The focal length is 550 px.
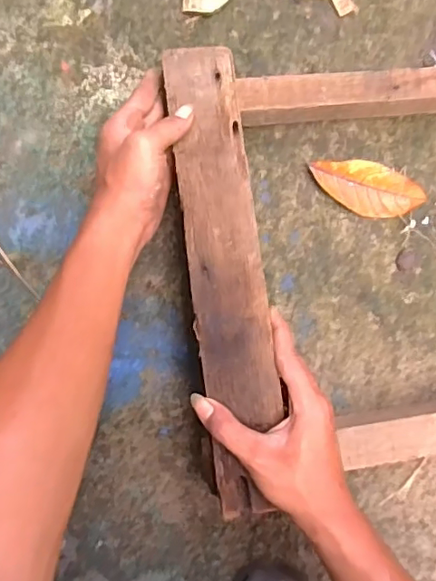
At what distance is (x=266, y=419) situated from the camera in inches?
17.07

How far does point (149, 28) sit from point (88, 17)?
0.059m

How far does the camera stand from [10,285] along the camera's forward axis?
19.92 inches

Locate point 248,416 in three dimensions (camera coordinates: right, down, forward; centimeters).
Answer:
(2.4, 9.8, 43.3)

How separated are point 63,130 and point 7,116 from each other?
2.09 inches

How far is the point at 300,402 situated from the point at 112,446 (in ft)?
0.651

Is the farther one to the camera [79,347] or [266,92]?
[266,92]

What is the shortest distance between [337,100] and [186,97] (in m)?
0.151

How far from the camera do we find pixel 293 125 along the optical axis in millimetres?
561

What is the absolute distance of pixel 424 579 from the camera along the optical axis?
1.768 feet

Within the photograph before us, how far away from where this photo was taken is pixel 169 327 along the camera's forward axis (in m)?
0.523

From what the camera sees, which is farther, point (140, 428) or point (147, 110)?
point (140, 428)

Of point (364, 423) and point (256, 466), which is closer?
point (256, 466)

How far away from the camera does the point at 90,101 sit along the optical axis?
52.7cm

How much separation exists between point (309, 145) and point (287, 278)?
139mm

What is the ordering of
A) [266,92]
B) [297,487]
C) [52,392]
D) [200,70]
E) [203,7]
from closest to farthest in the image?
[52,392], [297,487], [200,70], [266,92], [203,7]

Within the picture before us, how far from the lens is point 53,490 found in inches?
11.36

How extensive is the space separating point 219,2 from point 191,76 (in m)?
0.156

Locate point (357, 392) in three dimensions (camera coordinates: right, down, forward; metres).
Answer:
(0.138, 0.101, 0.551)

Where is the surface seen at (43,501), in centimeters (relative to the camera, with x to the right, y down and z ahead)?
(-8.9, 10.8, 28.2)

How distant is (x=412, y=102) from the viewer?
1.729 feet

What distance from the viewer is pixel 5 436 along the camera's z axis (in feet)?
0.927

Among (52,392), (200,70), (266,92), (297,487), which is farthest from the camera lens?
(266,92)
